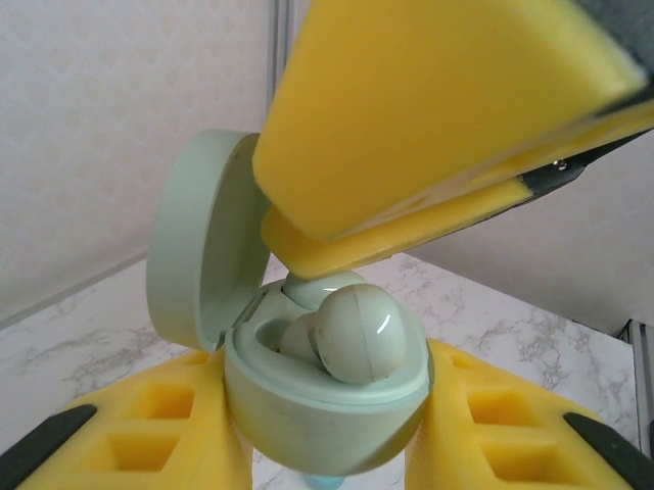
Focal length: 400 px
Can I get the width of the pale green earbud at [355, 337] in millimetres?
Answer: 18 mm.
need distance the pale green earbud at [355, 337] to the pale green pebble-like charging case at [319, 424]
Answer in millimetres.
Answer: 16 mm.
